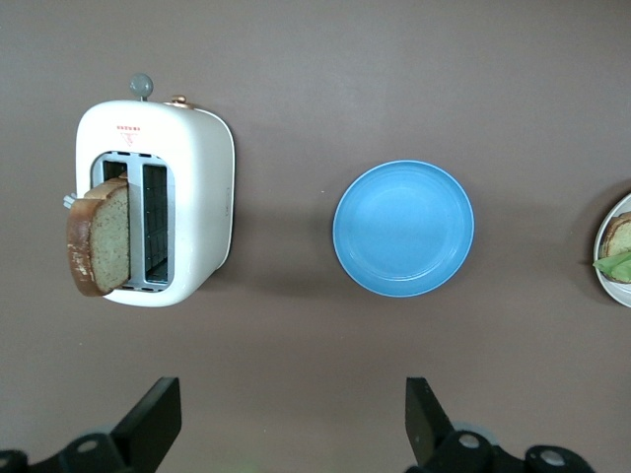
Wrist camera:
[request] depth from camera for the white toaster at (203, 197)
[reply] about 16.4 inches
[request] How far away does the blue plate at (402, 230) sit from the point where this was shot?
[reply] about 21.9 inches
[request] how far away is the white toaster at (203, 197) from point (220, 287)
[reply] about 8.5 inches
[request] Depth estimate for point (176, 174), please.
[reply] about 15.3 inches
